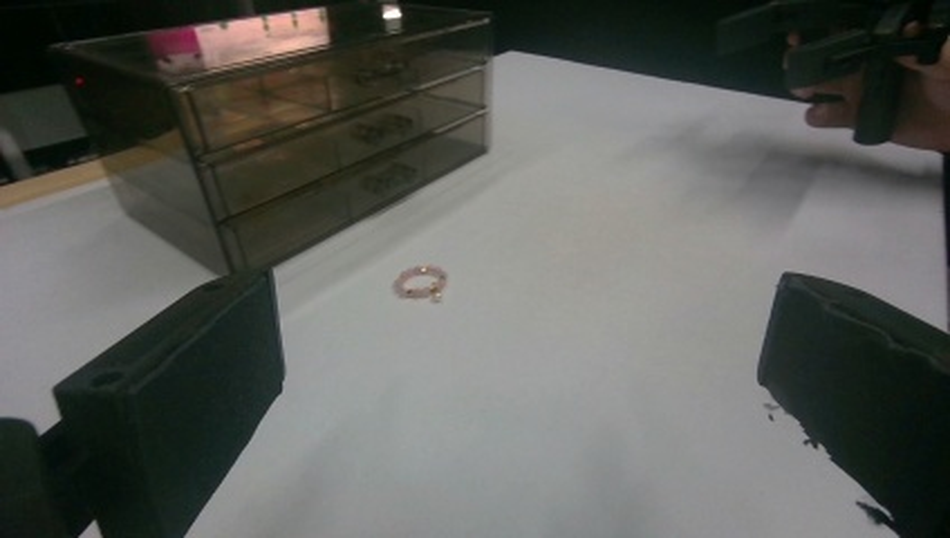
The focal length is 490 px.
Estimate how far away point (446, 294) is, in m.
0.26
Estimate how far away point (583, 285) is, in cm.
26.8
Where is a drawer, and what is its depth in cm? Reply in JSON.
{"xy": [267, 171], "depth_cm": 25.2}
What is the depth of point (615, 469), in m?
0.18
